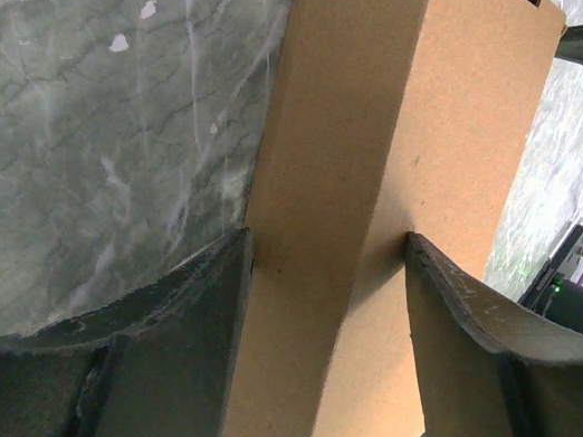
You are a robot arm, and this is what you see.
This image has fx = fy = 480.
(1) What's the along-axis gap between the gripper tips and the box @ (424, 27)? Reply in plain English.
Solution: That'd be 0.8 inches.
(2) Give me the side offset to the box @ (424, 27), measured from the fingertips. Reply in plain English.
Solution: Roughly 1.0 inches to the right for the box @ (424, 27).
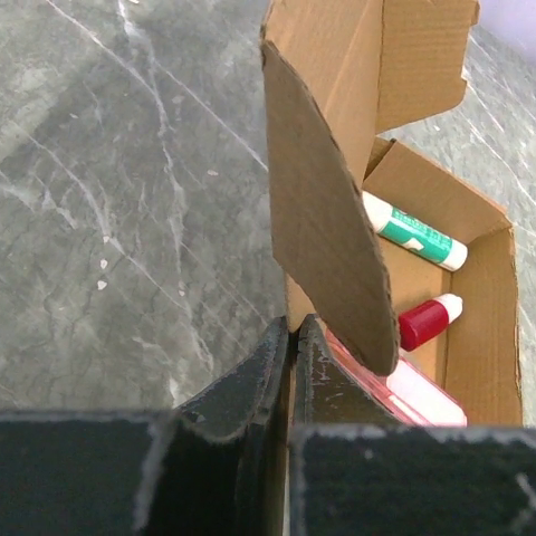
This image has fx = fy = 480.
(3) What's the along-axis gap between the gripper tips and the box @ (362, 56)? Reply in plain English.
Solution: That'd be 4.3 inches.
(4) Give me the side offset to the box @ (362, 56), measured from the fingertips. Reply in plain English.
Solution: Roughly 0.9 inches to the right for the box @ (362, 56).
